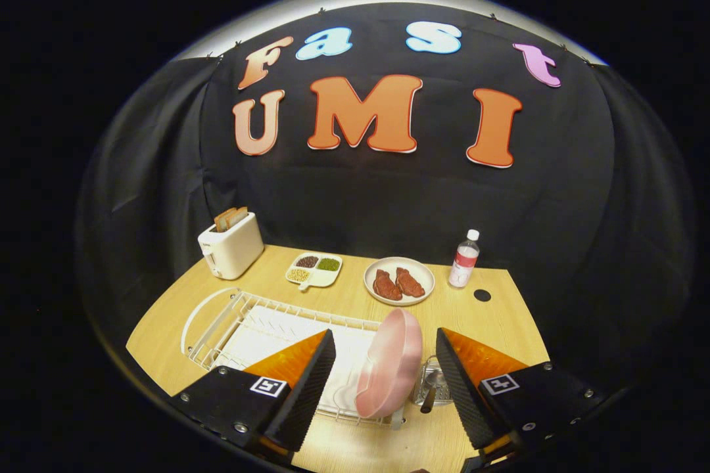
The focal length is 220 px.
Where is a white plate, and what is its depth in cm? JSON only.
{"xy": [420, 273], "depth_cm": 59.3}
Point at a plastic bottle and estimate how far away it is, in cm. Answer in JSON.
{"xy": [467, 250], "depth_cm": 49.7}
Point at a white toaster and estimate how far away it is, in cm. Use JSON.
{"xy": [233, 247], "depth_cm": 48.3}
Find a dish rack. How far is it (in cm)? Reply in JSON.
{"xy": [256, 317], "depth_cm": 40.5}
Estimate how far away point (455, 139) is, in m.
0.499
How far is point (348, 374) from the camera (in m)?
0.316
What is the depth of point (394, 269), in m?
0.609
